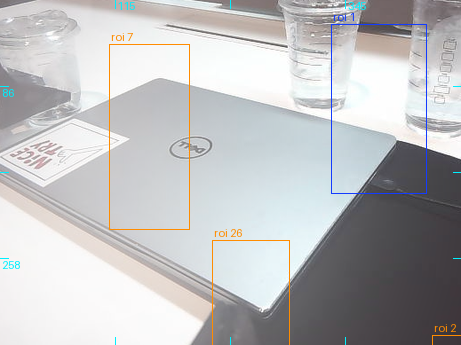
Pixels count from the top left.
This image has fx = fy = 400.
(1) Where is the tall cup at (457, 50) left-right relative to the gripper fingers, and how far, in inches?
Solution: right 6.7 inches
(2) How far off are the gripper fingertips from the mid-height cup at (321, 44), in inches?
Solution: 14.6 inches
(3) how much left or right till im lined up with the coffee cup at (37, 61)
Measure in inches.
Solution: left 9.6 inches
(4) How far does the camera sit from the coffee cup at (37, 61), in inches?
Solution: 16.8 inches
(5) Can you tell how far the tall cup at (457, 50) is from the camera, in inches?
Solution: 14.3 inches
